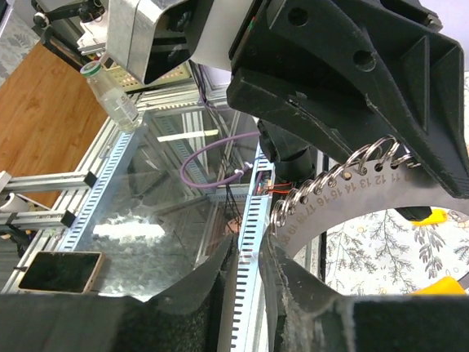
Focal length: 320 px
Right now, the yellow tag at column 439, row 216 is 39.6 cm from the gripper tips.
